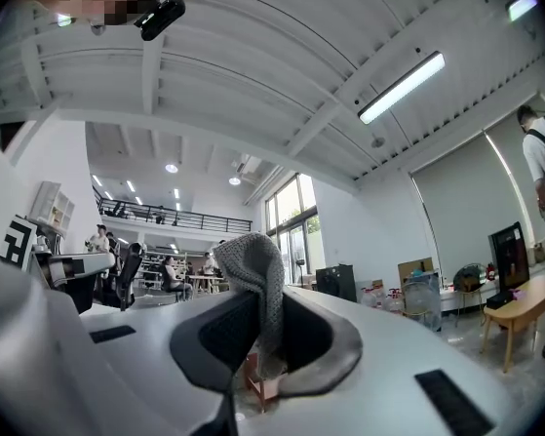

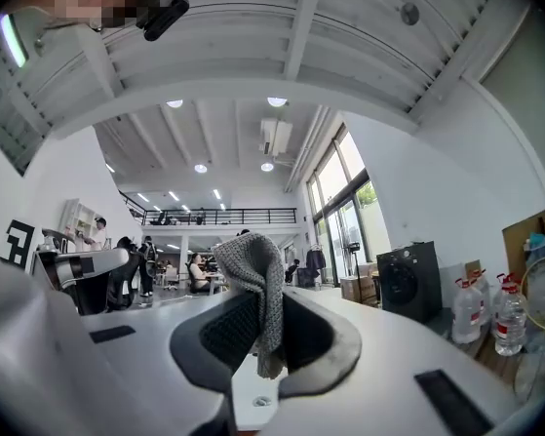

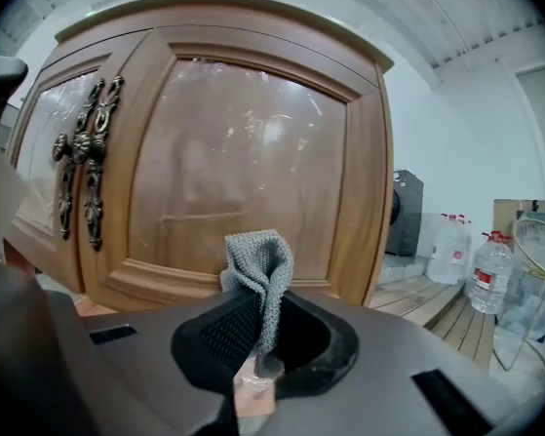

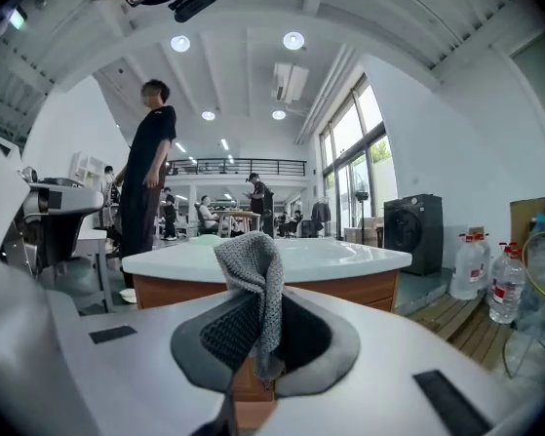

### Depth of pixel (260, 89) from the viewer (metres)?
4.92 m

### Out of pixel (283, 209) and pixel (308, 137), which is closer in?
Pixel (308, 137)

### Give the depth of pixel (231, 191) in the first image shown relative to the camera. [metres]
8.23 m

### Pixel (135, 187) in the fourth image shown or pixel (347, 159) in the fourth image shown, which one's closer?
Pixel (135, 187) in the fourth image shown

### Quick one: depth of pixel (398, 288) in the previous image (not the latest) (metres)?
0.67 m

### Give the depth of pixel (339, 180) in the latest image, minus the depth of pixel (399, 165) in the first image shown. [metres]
2.45 m

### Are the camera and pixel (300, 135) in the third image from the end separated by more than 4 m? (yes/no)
Yes

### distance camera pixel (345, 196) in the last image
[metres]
4.34 m

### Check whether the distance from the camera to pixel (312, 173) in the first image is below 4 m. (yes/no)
Yes

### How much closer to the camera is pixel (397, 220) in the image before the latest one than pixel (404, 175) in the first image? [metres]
0.98 m

